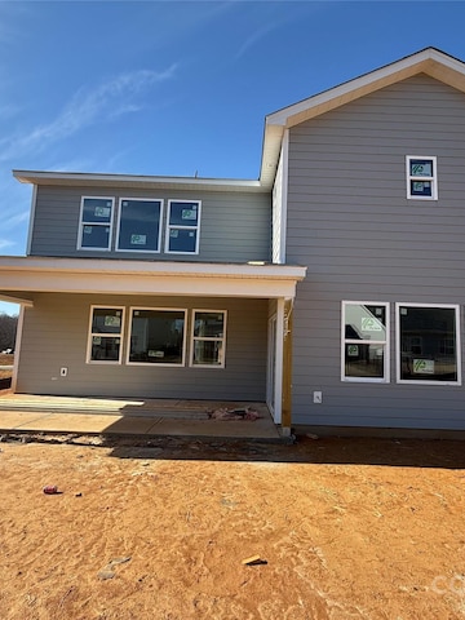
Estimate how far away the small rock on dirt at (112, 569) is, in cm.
271.3
